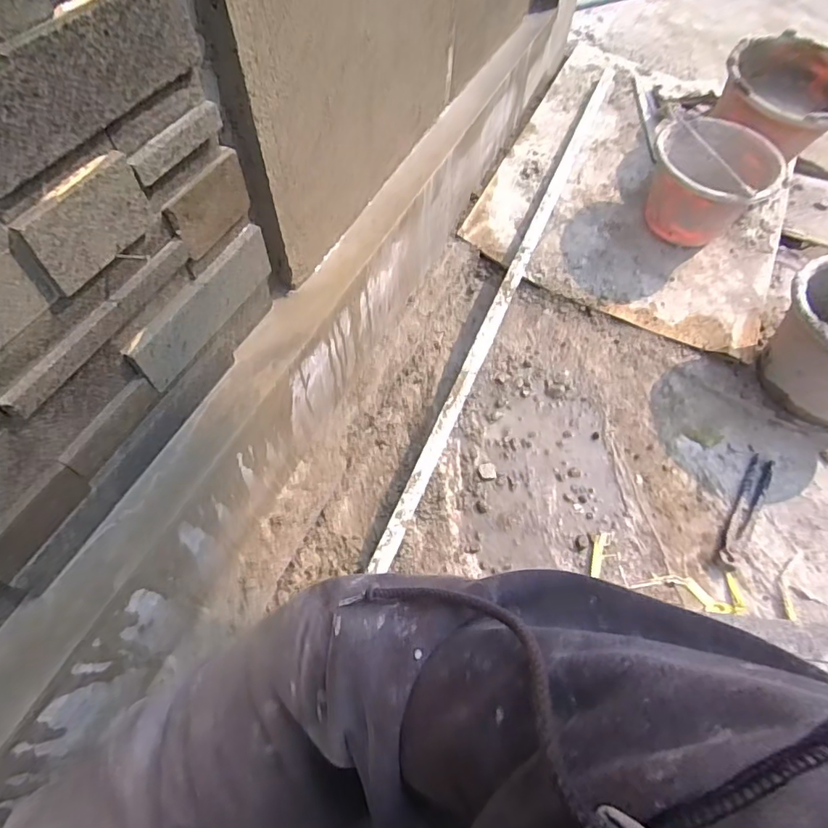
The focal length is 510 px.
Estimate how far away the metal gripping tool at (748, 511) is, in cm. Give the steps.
Edge pixels: (765, 459), (722, 562)
Actual size parallel to the image plane ≈ 18.0 cm
Size in the image = sqrt((765 - 722)^2 + (562 - 459)^2) = 112 px
Depth = focal length * actual size / size in the image = 510 * 18.0 / 112 = 82.0 cm
